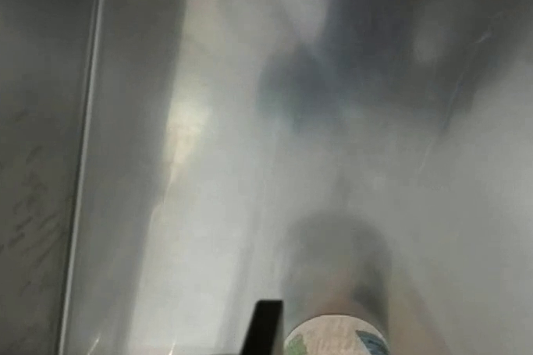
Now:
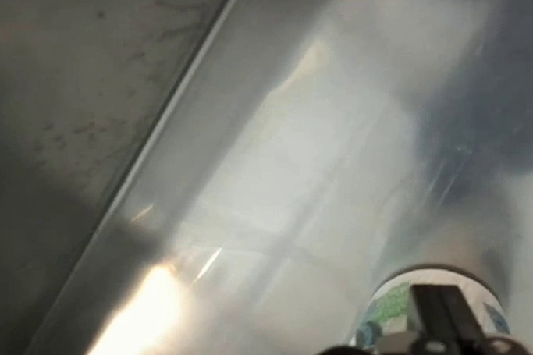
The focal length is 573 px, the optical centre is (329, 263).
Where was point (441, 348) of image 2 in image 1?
on the gripper
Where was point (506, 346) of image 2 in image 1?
on the gripper
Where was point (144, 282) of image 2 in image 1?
out of view
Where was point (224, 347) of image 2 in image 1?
out of view
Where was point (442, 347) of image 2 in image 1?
on the gripper
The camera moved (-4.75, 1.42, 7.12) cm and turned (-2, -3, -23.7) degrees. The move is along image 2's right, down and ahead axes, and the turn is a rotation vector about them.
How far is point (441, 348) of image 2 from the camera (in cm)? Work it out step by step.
In image 1: it moves with the camera, so can't triangulate
Depth ≈ 12.6 cm
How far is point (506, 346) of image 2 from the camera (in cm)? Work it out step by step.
In image 1: it moves with the camera, so can't triangulate
Depth ≈ 12.8 cm
